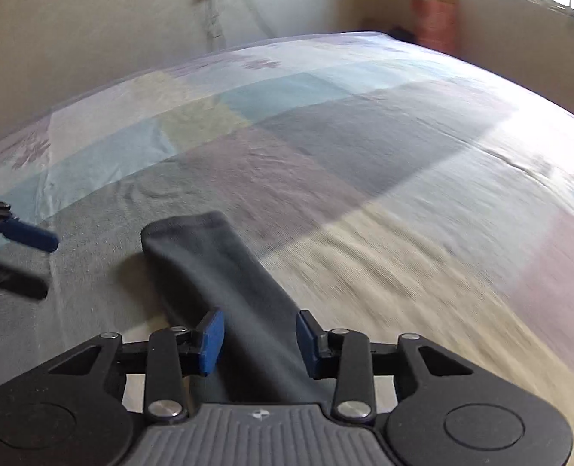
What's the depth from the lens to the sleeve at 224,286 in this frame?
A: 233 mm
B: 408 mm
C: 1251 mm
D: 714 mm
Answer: A
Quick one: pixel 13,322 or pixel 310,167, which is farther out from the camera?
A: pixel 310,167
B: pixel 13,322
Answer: A
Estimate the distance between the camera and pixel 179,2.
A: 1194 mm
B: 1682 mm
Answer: A
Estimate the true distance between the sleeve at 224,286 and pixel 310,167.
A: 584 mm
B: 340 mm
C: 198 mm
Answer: C
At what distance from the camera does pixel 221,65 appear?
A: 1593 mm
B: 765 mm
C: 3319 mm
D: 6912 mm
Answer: B
